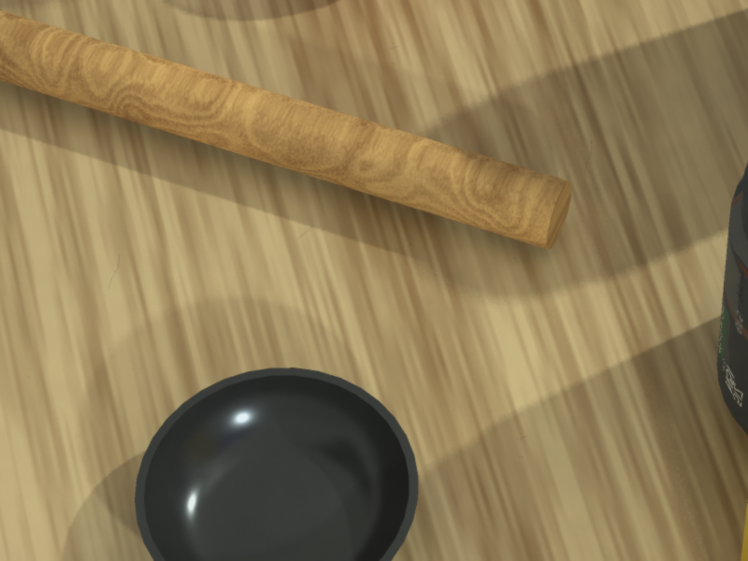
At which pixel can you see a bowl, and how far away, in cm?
(278, 473), 87.5 cm

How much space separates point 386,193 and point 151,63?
3.92 inches

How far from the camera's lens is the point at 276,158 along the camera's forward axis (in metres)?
0.934

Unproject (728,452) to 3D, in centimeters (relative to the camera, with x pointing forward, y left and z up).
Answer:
(87.3, -11.7, -5.7)

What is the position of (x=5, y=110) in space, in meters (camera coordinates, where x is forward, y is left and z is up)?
(0.972, 0.136, 0.062)

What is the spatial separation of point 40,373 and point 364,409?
0.389ft

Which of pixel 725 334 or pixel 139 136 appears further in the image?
pixel 139 136

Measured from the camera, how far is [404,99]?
963 millimetres

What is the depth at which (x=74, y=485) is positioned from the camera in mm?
882

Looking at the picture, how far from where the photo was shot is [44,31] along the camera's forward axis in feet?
3.145

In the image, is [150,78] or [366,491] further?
[150,78]

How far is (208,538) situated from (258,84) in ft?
0.625

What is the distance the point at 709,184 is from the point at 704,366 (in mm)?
76

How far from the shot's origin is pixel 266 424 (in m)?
0.880

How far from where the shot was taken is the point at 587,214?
0.930 meters

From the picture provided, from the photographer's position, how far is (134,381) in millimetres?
903

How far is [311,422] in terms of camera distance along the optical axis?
879 mm
